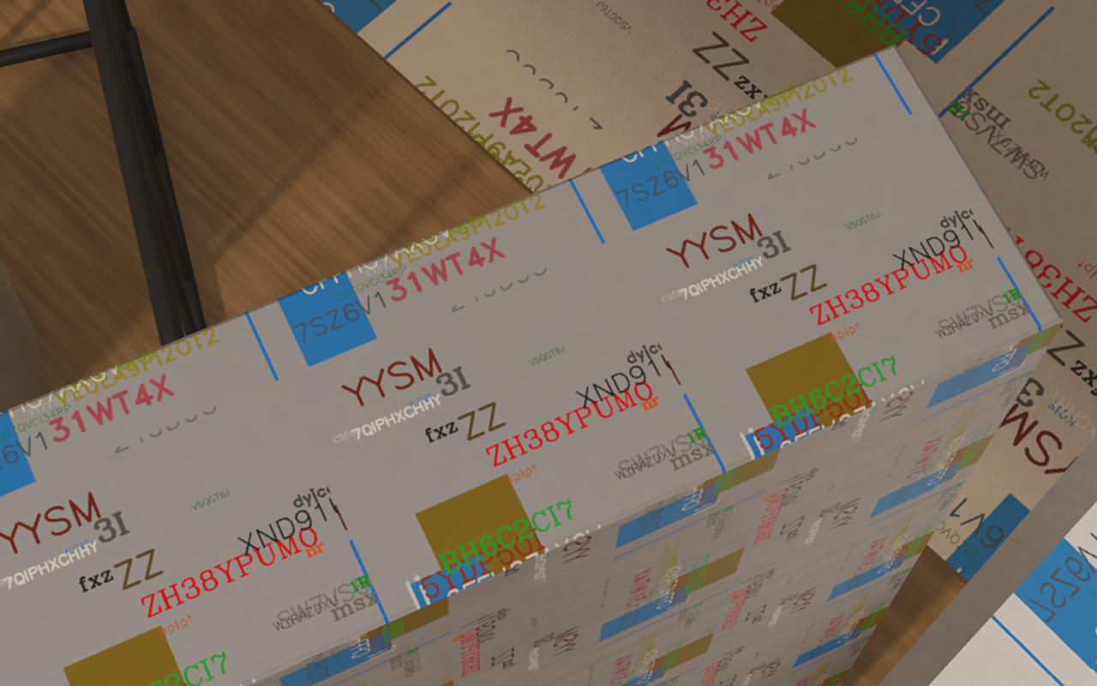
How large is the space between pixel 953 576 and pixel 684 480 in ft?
1.02

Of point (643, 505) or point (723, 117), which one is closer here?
point (643, 505)

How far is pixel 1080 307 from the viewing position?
1.52 m

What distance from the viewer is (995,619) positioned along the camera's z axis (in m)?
0.49

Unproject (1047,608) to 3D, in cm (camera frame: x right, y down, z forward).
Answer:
(11.0, 5.8, 47.5)

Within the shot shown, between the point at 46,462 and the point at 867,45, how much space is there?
4.352 feet

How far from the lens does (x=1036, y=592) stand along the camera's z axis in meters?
0.48

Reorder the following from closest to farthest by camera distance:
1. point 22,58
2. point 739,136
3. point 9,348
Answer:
point 739,136 → point 9,348 → point 22,58

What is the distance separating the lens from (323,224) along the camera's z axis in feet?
2.19

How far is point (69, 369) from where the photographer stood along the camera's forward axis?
64.6 cm

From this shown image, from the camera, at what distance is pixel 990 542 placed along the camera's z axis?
145.2 cm

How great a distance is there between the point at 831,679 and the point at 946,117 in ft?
3.52

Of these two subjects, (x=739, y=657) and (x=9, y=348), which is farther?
(x=9, y=348)

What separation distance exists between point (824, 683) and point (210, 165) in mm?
256

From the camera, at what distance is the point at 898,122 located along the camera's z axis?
36.2cm

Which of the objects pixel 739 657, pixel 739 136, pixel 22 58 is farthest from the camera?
pixel 22 58

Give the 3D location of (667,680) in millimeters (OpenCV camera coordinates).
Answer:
(25, 72, 462)

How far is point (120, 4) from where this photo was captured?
26.42 inches

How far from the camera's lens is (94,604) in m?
0.33

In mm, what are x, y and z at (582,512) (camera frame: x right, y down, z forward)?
(5, 26, 334)

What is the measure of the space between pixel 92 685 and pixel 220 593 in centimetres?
2.3

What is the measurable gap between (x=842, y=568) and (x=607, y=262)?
0.12 metres

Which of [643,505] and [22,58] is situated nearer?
[643,505]
